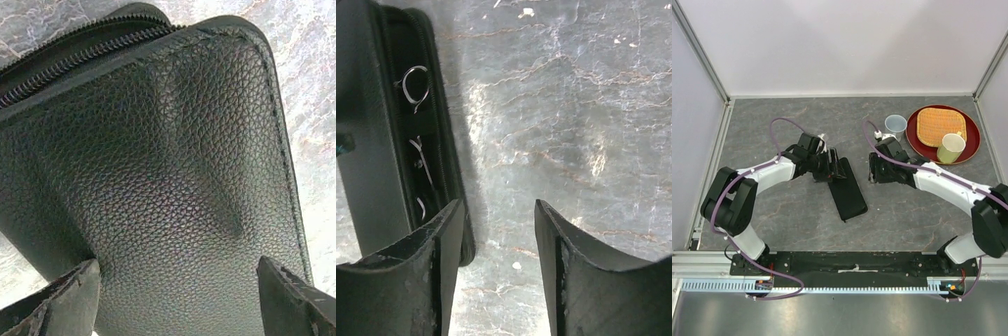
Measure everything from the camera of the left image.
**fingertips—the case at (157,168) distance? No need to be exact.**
~4 centimetres.

